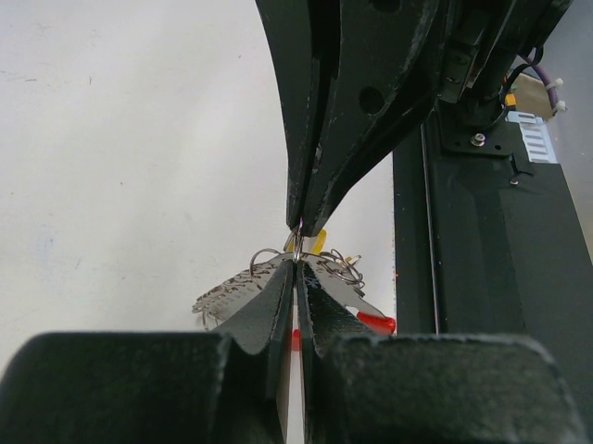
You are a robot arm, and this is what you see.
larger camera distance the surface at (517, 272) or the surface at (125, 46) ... the surface at (125, 46)
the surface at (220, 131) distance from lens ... 38.1 cm
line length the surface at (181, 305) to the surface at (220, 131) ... 18.8 cm
